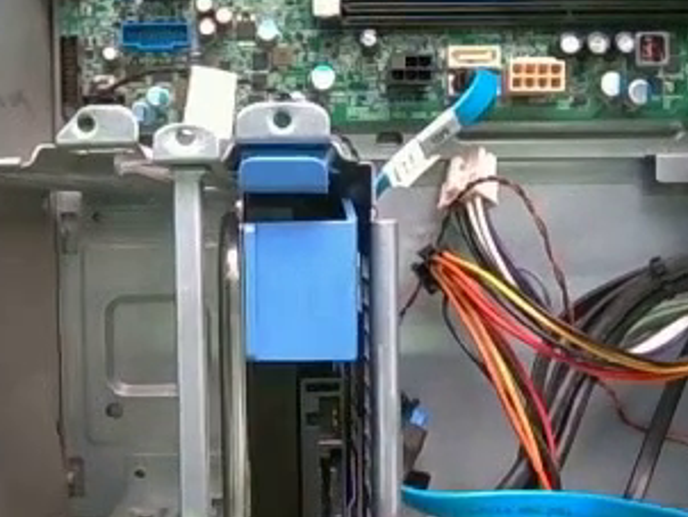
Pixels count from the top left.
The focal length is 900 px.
Query: What's the length of the vector from the surface at <267, 454> to the surface at <208, 338>?
Result: Straight line: 2.6 cm.
Query: I'd like the distance from the camera to the metal drive cage at <192, 392>.
Result: It's about 17.5 cm away.
Query: What depth would a depth sensor at the camera report for the surface at <48, 370>?
Result: Maybe 30.6 cm.
Query: Now determine: the surface at <577, 119> or the surface at <208, 338>, which is farther from the camera?
Result: The surface at <577, 119>, by depth.
Query: How far does the camera sit from the disk at <301, 288>?
Result: I'd estimate 17.2 cm.
